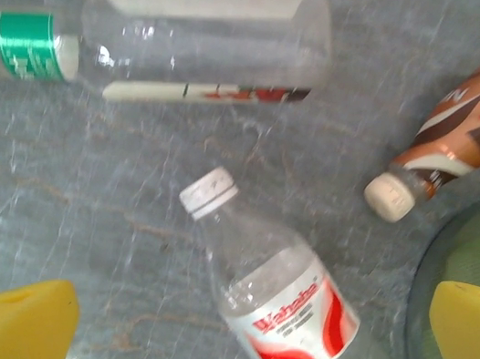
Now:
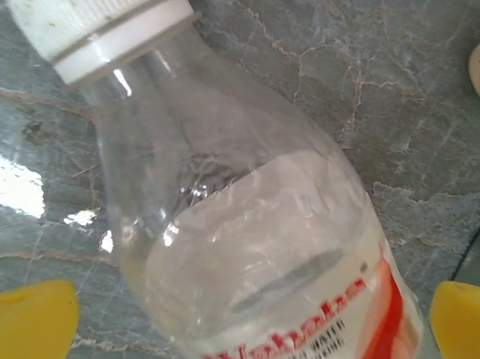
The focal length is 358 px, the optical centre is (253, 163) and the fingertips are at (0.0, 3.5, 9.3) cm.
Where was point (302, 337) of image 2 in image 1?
[294, 309]
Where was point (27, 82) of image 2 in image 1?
[164, 226]
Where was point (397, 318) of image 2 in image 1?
[339, 309]
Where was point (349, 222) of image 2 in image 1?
[306, 259]
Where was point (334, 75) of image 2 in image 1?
[299, 210]
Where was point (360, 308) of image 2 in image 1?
[318, 298]
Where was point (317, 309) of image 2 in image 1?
[298, 295]
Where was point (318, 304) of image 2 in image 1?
[298, 293]
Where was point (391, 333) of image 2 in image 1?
[337, 315]
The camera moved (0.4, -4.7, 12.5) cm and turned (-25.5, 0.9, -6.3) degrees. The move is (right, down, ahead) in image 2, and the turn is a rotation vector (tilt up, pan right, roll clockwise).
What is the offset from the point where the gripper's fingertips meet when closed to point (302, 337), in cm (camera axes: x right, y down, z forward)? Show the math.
In image 1: (294, 309)
Lens distortion: small
Without the rotation = (294, 309) rotated by (25.5, -0.9, 6.3) degrees = (279, 145)
Disparity in y = 145 - 337 = -192 px
Pixels from centre = 145 - 163 = -18 px
Depth = (focal length * move down - pixels from centre * move ahead) / disparity = (358 * (-4.7) - (-18) * 12.5) / (-192) = (-1682.6 - (-225)) / (-192) = -1457.6 / (-192) = 7.6 cm
Right of the camera = (x - centre x) * depth / focal length = (302 - 253) * 7.6 / 358 = 1.0 cm
Down from the camera = (y - centre y) * depth / focal length = (337 - 163) * 7.6 / 358 = 3.7 cm
Offset = (right, down, depth) - fingertips = (1.0, 3.7, 7.6) - (0.0, 3.5, 9.3) = (1.0, 0.2, -1.7) cm
Between the fingers? yes
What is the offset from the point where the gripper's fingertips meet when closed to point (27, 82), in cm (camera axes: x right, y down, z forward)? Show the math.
In image 1: (164, 226)
Lens distortion: small
Without the rotation = (164, 226) rotated by (25.5, -0.9, 6.3) degrees = (158, 53)
Disparity in x = 158 - 27 = 131 px
Pixels from centre = 158 - 253 = -95 px
Depth = (focal length * move right - pixels from centre * move ahead) / disparity = (358 * 0.4 - (-95) * 12.5) / 131 = (143.2 - (-1187.5)) / 131 = 1330.7 / 131 = 10.2 cm
Right of the camera = (x - centre x) * depth / focal length = (27 - 253) * 10.2 / 358 = -6.4 cm
Down from the camera = (y - centre y) * depth / focal length = (82 - 163) * 10.2 / 358 = -2.3 cm
Offset = (right, down, depth) - fingertips = (-6.4, -2.3, 10.2) - (0.0, 3.5, 9.3) = (-6.4, -5.8, 0.9) cm
Between the fingers? no
